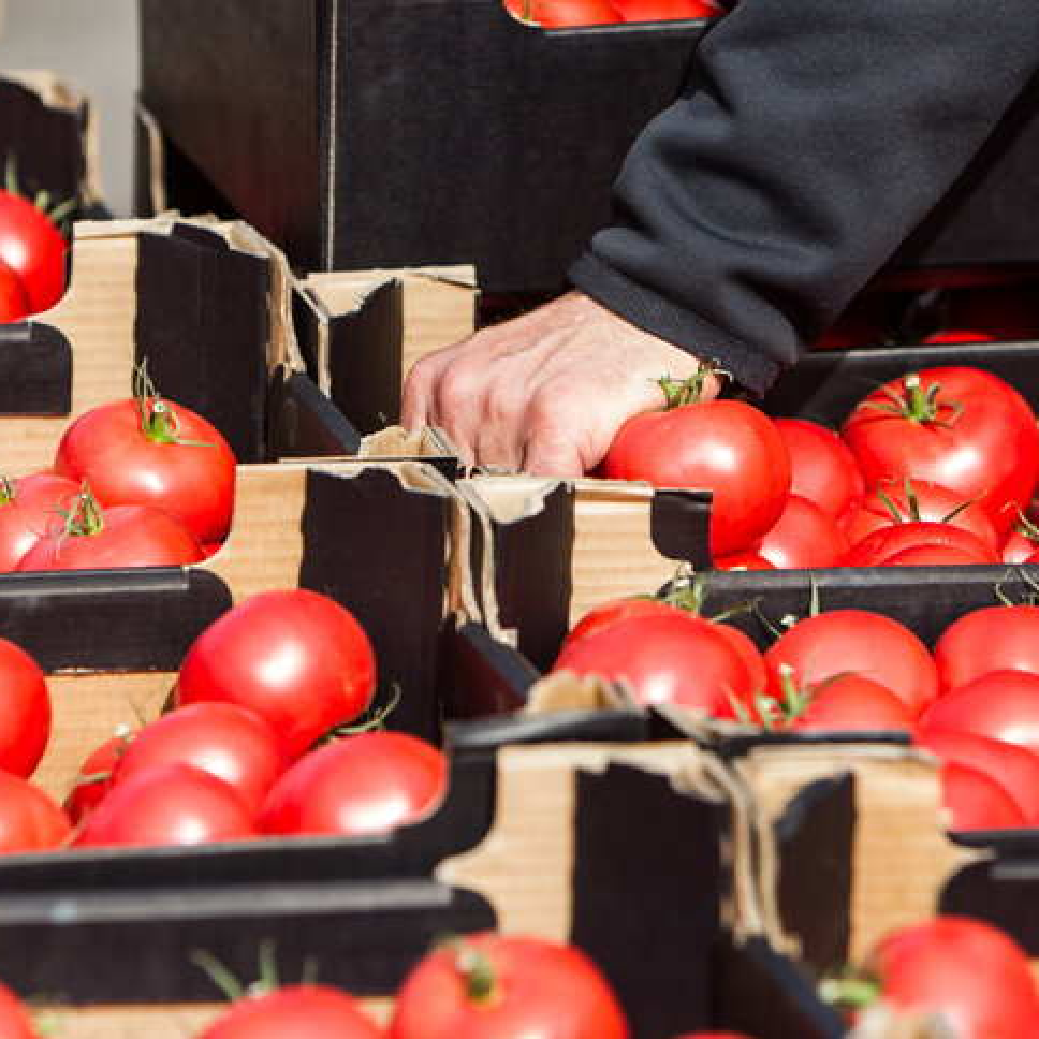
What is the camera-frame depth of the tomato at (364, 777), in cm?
250.6
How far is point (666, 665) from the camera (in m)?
2.56
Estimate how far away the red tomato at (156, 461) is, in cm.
275.1
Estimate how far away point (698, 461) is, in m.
2.71
